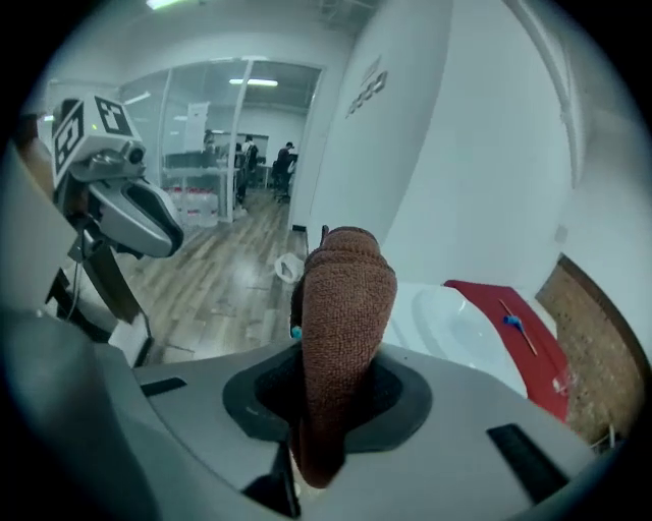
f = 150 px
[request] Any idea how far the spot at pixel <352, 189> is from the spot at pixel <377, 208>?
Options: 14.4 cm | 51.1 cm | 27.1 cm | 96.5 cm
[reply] 27.1 cm
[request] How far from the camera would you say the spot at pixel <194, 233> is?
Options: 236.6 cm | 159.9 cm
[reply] 159.9 cm
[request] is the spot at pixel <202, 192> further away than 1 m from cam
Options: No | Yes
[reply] Yes
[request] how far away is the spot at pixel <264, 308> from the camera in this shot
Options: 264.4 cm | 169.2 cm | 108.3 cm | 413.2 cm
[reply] 108.3 cm
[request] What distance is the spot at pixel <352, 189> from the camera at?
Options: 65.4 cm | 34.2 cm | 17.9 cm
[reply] 65.4 cm
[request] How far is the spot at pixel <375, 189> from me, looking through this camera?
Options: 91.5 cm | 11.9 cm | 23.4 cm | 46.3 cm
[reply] 46.3 cm
